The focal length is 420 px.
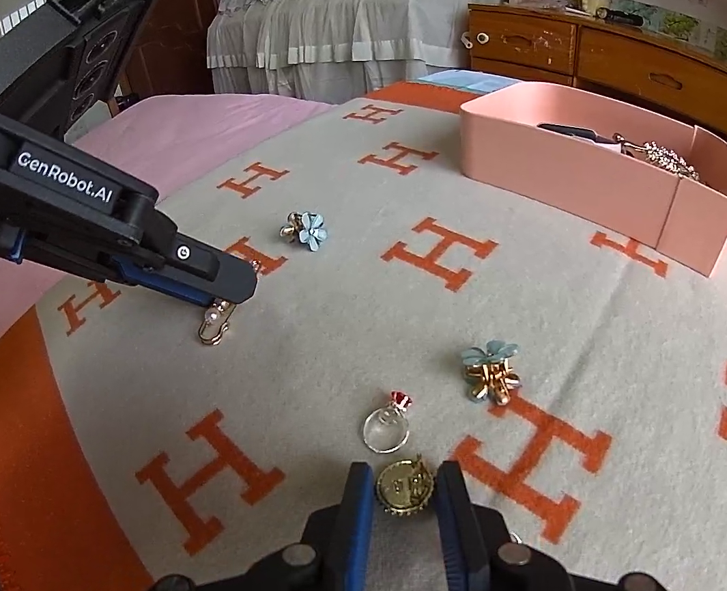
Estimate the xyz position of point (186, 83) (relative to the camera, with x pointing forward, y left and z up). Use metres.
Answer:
(2.695, 1.364, 1.663)

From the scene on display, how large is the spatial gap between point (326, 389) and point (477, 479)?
0.212 feet

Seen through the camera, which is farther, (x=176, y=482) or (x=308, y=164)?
(x=308, y=164)

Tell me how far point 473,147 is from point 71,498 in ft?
0.925

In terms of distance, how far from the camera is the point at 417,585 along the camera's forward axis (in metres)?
0.096

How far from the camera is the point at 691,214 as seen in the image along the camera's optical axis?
0.162 m

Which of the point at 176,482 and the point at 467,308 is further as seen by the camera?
the point at 467,308

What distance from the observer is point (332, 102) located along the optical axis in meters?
1.468

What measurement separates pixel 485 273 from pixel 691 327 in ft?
0.337

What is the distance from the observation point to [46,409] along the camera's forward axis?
0.169 metres

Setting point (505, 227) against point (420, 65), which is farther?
point (420, 65)

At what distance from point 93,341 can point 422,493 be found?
0.195 metres

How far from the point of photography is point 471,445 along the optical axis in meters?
0.126

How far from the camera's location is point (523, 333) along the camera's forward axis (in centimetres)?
15.8

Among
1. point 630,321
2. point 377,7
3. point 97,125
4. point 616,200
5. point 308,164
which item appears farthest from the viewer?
point 97,125

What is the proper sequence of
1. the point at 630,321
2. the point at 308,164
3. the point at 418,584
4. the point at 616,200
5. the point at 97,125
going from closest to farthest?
the point at 418,584 → the point at 630,321 → the point at 616,200 → the point at 308,164 → the point at 97,125

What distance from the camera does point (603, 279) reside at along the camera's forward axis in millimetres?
176

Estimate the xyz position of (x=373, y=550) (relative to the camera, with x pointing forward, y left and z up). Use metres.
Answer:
(0.106, -0.002, -0.074)

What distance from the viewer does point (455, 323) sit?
0.167m

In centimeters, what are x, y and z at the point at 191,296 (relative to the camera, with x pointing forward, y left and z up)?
(19.0, 8.3, 0.2)

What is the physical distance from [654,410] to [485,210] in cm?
14.3

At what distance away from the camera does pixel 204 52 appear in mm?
2658

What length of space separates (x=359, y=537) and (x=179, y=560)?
7.8 cm
